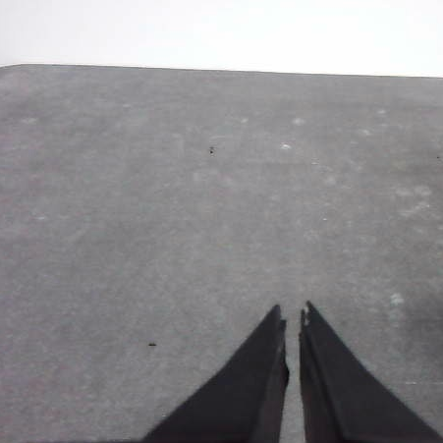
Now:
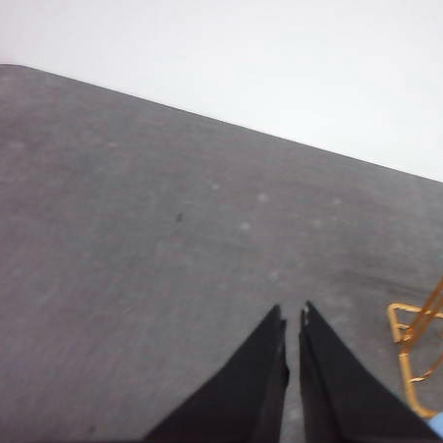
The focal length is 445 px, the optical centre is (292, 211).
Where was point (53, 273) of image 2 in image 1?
[82, 213]
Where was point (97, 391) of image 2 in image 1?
[152, 308]
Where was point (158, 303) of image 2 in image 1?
[205, 221]
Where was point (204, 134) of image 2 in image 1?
[222, 83]
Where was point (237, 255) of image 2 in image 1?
[283, 170]
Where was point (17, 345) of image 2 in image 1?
[50, 279]
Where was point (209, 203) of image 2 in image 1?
[241, 134]
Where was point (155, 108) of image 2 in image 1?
[167, 73]
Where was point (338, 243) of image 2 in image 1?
[395, 143]
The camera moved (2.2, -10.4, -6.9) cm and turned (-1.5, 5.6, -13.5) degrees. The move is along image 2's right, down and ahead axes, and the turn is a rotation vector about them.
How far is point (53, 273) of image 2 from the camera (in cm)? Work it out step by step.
In image 1: (82, 213)
Lens distortion: small
Corrected for the turn = (82, 213) rotated by (1.5, -5.6, 13.5) degrees = (33, 144)
Parallax in y = 144 - 273 = -129 px
Pixels from centre = 144 - 211 = -67 px
Depth = (focal length * move down - pixels from centre * move ahead) / parallax = (445 * (-10.4) - (-67) * (-6.9)) / (-129) = (-4628 - 462.3) / (-129) = -5090.3 / (-129) = 39.5 cm
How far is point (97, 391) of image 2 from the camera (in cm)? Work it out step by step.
In image 1: (152, 308)
Lens distortion: small
Corrected for the turn = (152, 308) rotated by (1.5, -5.6, 13.5) degrees = (85, 258)
Parallax in y = 258 - 391 = -133 px
Pixels from centre = 258 - 211 = 47 px
Depth = (focal length * move down - pixels from centre * move ahead) / parallax = (445 * (-10.4) - 47 * (-6.9)) / (-133) = (-4628 - (-324.3)) / (-133) = -4303.7 / (-133) = 32.4 cm
